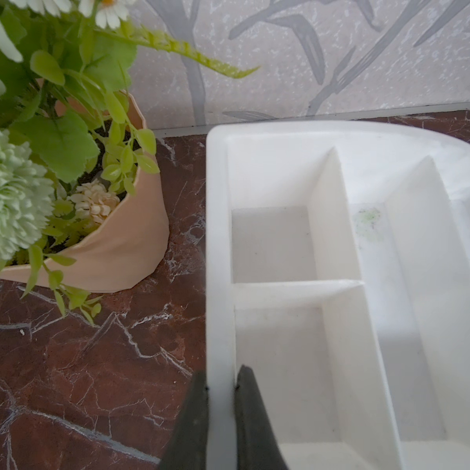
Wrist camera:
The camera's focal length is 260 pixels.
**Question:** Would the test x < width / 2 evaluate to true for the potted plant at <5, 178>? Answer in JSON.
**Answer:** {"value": "yes"}

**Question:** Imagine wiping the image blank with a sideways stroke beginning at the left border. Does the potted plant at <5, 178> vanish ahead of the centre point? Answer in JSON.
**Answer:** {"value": "yes"}

